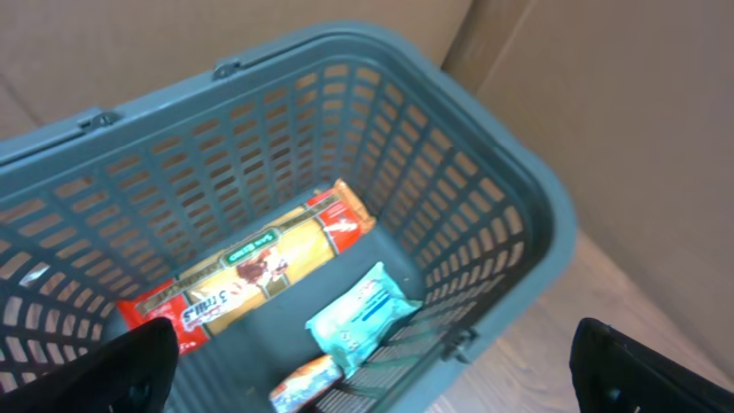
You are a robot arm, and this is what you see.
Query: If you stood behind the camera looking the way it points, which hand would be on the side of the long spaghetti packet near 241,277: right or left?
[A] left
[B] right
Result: [A] left
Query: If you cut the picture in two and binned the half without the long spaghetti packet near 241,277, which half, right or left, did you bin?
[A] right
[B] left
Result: [A] right
